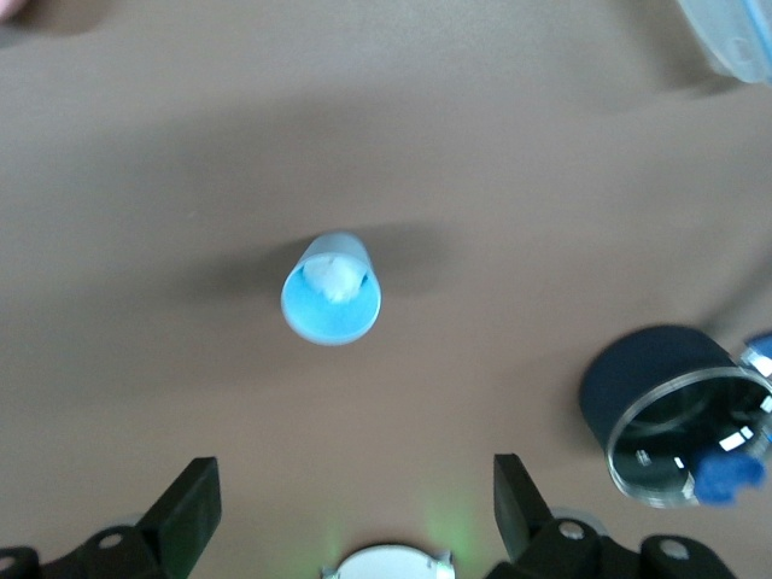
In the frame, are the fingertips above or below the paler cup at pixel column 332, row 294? Below
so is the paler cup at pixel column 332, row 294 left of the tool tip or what Yes
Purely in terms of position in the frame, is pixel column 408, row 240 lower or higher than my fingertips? Higher
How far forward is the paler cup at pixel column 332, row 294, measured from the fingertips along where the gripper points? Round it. Around 10 in
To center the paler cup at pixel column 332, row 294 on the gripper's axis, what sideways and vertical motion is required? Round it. Left 1 in, up 1 in
